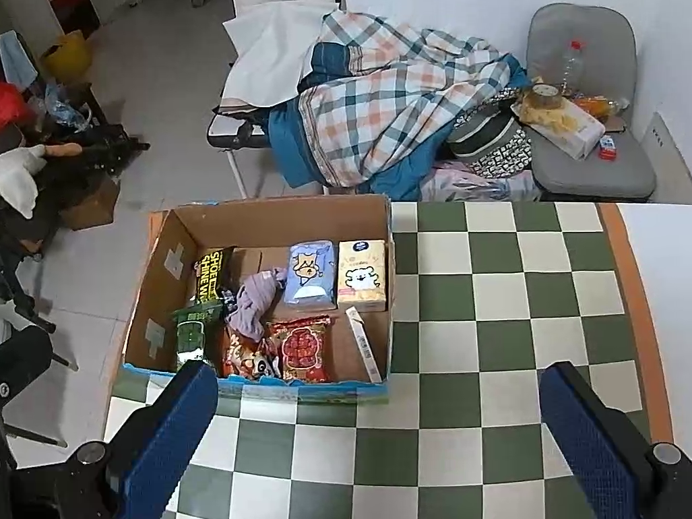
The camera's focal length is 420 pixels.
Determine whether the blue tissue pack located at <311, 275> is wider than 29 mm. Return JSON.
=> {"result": true}
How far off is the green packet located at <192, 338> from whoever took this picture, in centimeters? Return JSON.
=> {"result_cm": 49.6}
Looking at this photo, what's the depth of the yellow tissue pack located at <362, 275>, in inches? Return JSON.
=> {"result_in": 20.9}
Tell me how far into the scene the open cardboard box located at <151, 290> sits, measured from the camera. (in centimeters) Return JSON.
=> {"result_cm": 50.5}
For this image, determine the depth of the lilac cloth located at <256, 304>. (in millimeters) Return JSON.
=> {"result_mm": 536}
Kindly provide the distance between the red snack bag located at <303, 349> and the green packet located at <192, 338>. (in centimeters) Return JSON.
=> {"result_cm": 14.9}
